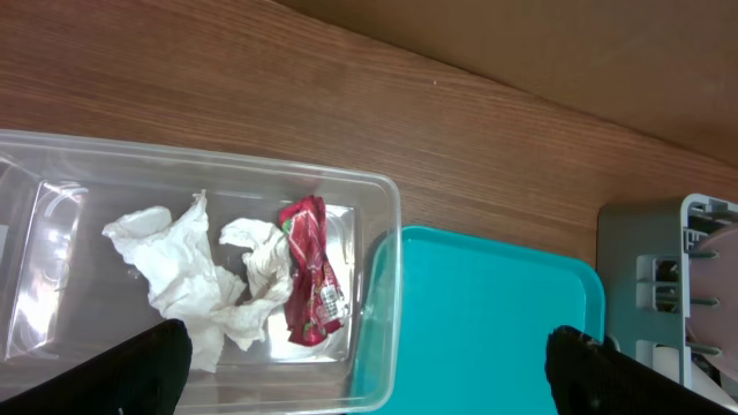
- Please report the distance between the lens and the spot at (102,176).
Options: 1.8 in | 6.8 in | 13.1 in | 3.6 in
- 13.1 in
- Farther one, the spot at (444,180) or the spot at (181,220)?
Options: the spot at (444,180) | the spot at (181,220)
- the spot at (444,180)
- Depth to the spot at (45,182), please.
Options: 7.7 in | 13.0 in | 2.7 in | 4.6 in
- 13.0 in
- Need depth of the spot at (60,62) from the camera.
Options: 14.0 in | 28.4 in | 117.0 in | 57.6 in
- 14.0 in
